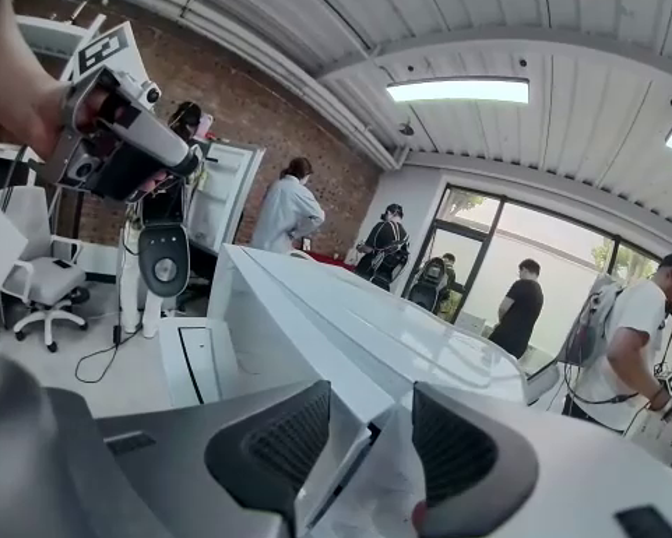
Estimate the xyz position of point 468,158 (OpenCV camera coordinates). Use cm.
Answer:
(186.7, -165.1, 250.3)

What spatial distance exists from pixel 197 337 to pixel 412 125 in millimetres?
3238

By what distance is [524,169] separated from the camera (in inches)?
76.80

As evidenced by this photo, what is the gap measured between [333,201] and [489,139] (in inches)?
92.76

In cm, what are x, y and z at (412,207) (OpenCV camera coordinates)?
(123.4, -102.4, 323.2)

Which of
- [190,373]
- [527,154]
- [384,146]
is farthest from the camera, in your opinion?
[384,146]

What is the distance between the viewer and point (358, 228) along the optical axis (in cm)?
386.6

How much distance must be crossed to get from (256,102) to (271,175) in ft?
2.824

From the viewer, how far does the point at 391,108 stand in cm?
231.4

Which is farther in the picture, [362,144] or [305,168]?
[362,144]

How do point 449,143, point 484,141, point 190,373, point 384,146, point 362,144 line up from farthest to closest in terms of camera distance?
1. point 384,146
2. point 362,144
3. point 449,143
4. point 484,141
5. point 190,373

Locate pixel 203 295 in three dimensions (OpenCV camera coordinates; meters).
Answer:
(-1.422, 0.267, 2.113)

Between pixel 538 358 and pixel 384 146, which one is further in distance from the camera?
pixel 384 146

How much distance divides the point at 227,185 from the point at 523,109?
2634mm

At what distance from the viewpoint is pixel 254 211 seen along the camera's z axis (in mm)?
2562

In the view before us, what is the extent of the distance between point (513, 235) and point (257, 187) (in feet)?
11.331

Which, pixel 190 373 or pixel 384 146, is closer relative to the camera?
pixel 190 373

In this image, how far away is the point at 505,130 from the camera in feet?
5.363

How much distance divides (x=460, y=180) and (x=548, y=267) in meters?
1.816

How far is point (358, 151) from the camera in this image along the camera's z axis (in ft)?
10.408

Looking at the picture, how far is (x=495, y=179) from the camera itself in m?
2.316

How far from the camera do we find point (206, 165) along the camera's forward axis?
1.456 meters

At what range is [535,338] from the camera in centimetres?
194.5
